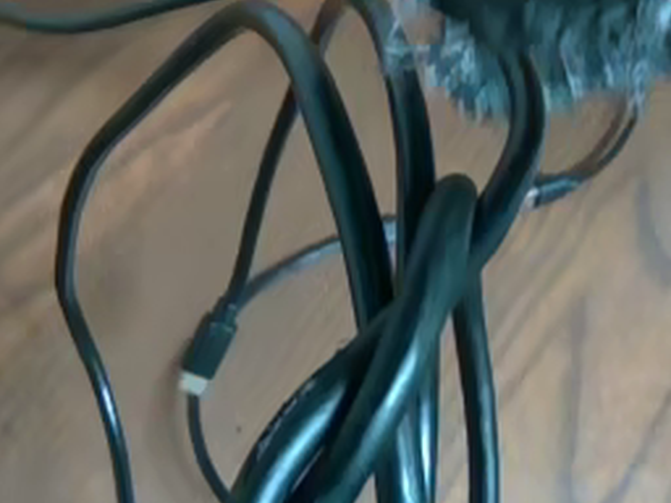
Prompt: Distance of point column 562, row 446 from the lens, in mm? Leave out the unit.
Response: 361

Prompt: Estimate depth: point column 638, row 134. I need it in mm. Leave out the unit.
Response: 442

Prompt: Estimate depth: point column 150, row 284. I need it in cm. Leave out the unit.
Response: 33.6

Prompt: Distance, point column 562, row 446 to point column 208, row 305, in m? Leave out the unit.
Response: 0.162

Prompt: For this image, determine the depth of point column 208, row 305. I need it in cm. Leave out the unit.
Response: 34.0

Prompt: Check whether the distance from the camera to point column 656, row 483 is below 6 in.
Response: No.

